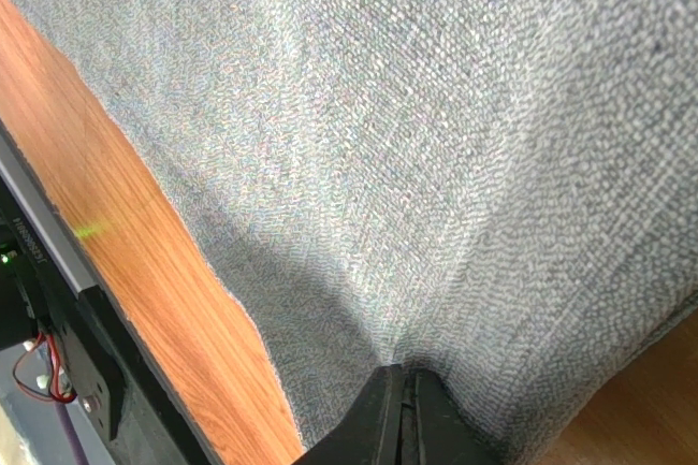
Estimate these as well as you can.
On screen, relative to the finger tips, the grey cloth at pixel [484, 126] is higher.
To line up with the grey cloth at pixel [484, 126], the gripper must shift right.
